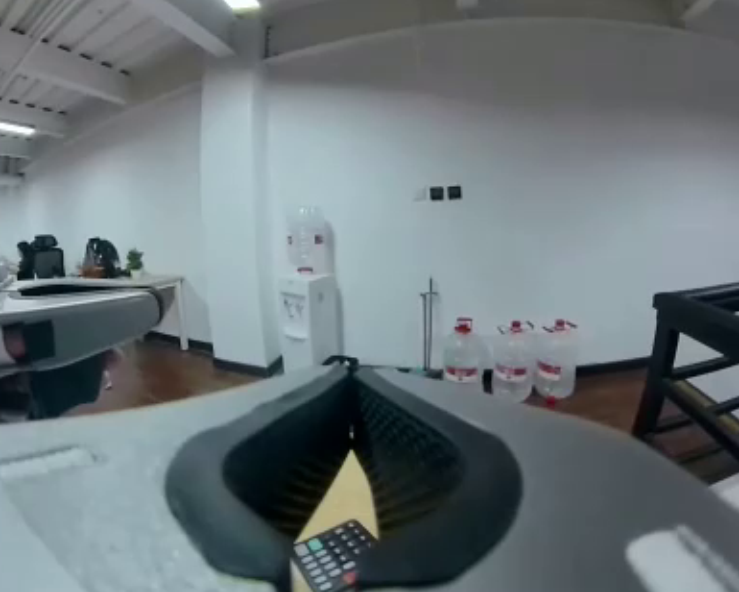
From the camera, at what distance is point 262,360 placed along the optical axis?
6.863 ft

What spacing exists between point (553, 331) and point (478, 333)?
0.468 metres

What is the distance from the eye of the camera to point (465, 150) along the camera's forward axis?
1.613 metres

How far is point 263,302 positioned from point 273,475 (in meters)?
2.052

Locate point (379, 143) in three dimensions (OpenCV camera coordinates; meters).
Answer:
(0.074, -0.985, 1.698)

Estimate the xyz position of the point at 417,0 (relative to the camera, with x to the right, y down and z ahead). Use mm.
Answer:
(369, -1917, 1291)

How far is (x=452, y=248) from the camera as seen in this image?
1.799 meters

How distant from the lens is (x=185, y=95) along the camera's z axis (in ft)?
6.004

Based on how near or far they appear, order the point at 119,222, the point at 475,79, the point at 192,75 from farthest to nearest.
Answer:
the point at 119,222 > the point at 192,75 > the point at 475,79

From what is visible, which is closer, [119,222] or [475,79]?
[475,79]

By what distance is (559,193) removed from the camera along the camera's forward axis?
61.23 inches

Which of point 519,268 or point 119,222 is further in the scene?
point 119,222

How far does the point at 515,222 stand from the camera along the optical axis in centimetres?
166.7

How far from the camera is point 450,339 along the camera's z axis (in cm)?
183.2

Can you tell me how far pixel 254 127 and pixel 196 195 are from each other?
0.816 metres

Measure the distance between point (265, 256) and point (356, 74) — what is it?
144.6 centimetres

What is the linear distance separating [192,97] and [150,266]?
5.369 ft

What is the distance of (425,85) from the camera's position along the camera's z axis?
152.9 centimetres

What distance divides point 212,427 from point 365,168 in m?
1.901

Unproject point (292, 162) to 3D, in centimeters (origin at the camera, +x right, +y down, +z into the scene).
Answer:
(-54.0, -92.6, 182.7)

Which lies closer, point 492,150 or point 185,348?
point 492,150

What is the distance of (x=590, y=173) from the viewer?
1472 mm

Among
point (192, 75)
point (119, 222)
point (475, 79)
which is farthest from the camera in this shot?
point (119, 222)
